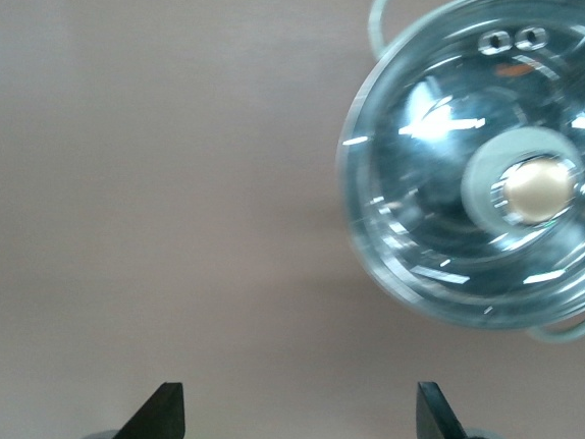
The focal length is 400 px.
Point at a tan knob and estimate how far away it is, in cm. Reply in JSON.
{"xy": [539, 190], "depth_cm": 21.9}
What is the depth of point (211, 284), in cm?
47.8
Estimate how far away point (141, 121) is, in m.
0.426
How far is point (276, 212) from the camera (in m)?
0.443
